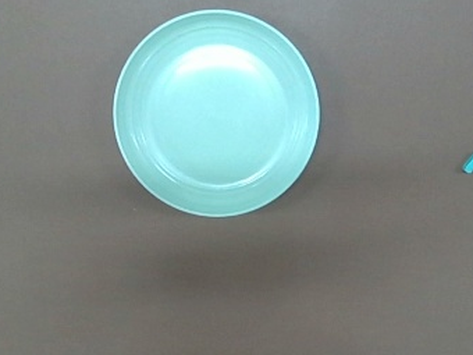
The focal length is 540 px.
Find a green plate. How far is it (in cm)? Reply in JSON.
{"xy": [216, 107], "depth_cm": 53.5}
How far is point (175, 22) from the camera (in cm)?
50.2
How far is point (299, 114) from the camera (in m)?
0.526
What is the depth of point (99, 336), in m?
0.589
